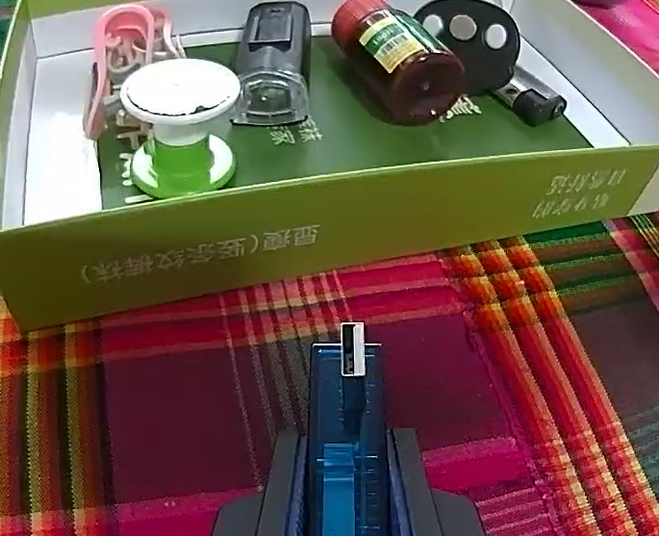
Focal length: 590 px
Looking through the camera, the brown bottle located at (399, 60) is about 7.6 inches away.
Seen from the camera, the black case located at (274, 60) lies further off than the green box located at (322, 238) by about 1.7 inches.
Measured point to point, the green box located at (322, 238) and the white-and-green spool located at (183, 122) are 1.9 inches apart.
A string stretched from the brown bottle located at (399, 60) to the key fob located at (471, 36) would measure 1.7 inches.
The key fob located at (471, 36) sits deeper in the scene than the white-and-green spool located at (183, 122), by 2.6 inches.
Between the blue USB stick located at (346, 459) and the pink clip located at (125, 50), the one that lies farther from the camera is the pink clip.
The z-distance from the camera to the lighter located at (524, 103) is 8.8 inches.
